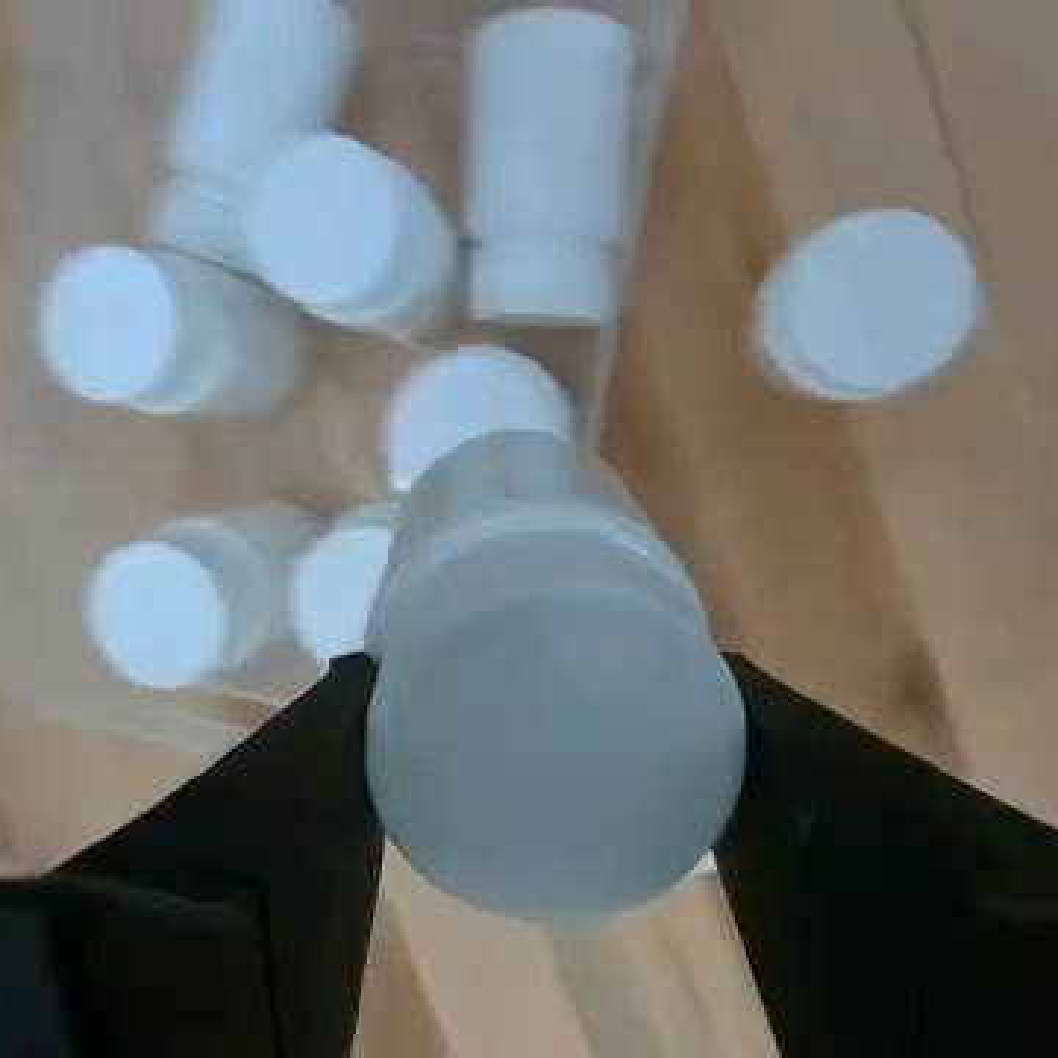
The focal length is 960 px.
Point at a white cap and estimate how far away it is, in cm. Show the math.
Position in the image: (874, 289)
Edge pixels: (869, 210), (869, 398)
Span in the image = 398 - 210 = 188 px
Physical span ≈ 3.7 cm
Distance = focal length × physical span / span in the image = 960 × 3.7 / 188 = 18.9 cm
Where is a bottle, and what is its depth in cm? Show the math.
Position in the image: (168, 339)
Edge pixels: (163, 411), (180, 257)
Span in the image = √((180 - 163)² + (411 - 257)²) = 155 px
Physical span ≈ 3.6 cm
Distance = focal length × physical span / span in the image = 960 × 3.6 / 155 = 22.3 cm
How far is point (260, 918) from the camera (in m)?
0.060
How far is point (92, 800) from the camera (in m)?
0.317
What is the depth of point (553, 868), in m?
0.090
